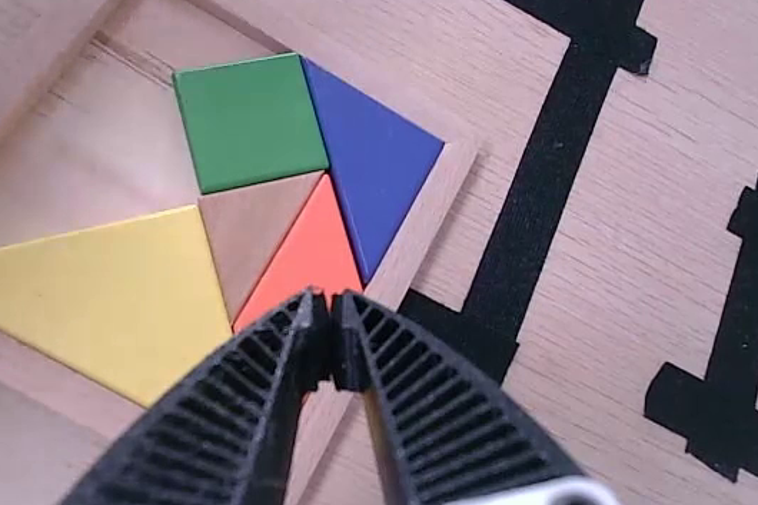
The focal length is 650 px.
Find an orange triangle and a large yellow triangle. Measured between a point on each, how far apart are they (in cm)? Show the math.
Orange triangle: pixel (309, 263), depth ≈ 17.3 cm
Large yellow triangle: pixel (95, 289), depth ≈ 16.0 cm
Offset in the image plane ≈ 5.1 cm
Depth offset = 17.3 − 16.0 = 1.3 cm
Distance = √(offset in the image plane² + depth offset²) = √(5.1² + 1.3²) = 5.3 cm
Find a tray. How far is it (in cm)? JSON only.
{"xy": [102, 17], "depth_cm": 18.1}
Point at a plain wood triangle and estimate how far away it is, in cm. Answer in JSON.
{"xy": [256, 232], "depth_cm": 17.1}
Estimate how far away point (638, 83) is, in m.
0.221
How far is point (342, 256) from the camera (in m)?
0.176
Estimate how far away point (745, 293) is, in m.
0.210
